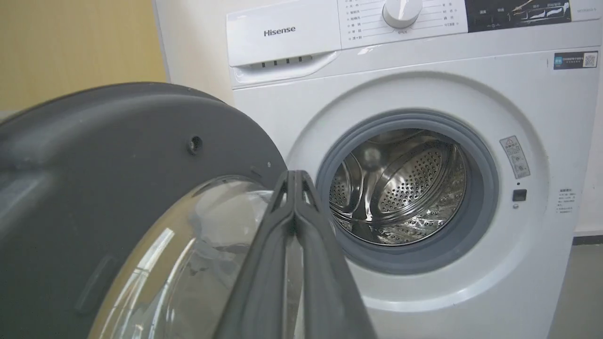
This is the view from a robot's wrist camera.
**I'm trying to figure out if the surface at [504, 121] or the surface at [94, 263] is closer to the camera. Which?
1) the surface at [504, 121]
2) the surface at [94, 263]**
2)

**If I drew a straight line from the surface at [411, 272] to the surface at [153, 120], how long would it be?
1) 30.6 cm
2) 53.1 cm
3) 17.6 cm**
2)

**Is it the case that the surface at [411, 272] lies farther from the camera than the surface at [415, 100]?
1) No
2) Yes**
2)

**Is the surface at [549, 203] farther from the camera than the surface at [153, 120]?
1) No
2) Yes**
2)

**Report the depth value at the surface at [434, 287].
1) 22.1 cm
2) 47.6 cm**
2)

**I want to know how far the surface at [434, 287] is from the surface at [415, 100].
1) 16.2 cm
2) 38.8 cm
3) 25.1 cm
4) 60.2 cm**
2)

